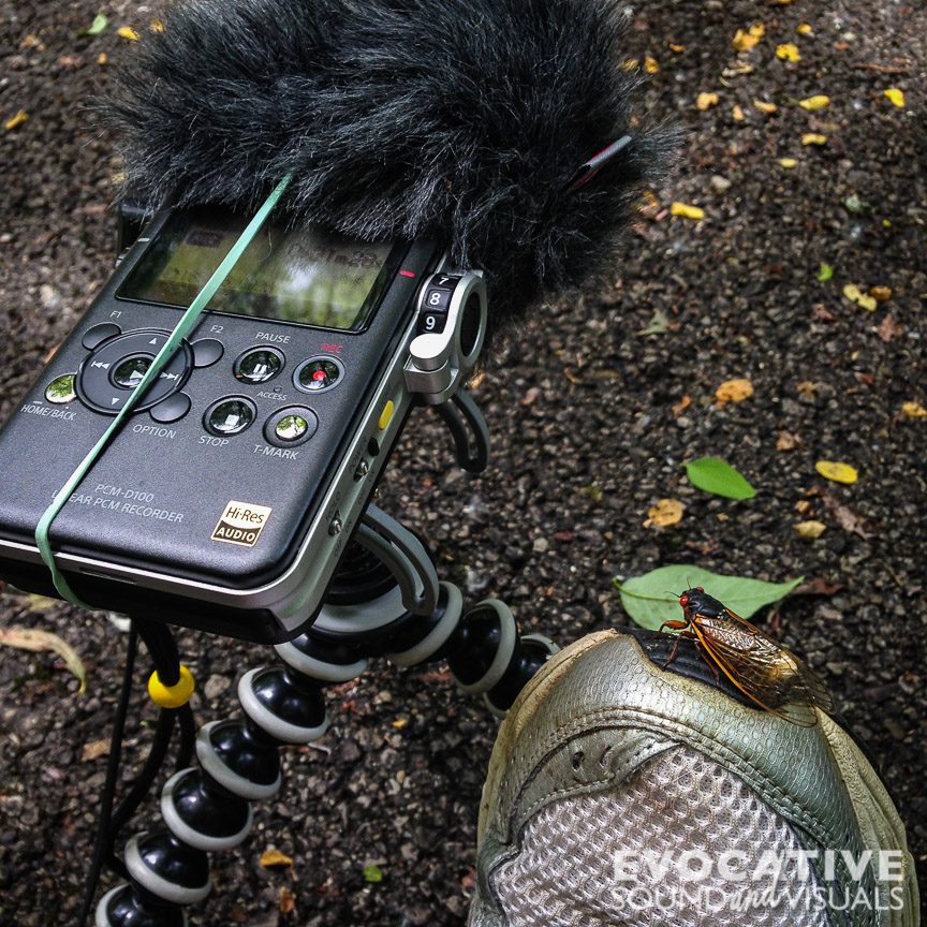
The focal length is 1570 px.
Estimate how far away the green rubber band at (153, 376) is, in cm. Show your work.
Edges: (282, 178), (79, 608)
Actual span ≈ 9.3 cm
Span in the image = √((282 - 79)² + (608 - 178)²) = 476 px
Depth = focal length · actual span / span in the image = 1570 · 9.3 / 476 = 30.7 cm
